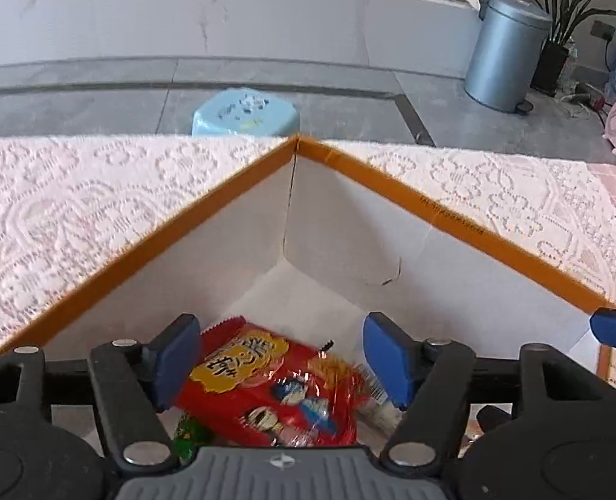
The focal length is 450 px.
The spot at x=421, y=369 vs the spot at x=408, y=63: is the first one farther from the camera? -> No.
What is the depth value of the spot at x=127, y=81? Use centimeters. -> 130.0 centimeters.
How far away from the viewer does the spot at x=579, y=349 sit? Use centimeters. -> 21.1 centimeters.
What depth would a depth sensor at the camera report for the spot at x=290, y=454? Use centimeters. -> 6.5 centimeters.
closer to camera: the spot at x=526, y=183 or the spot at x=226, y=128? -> The spot at x=526, y=183.
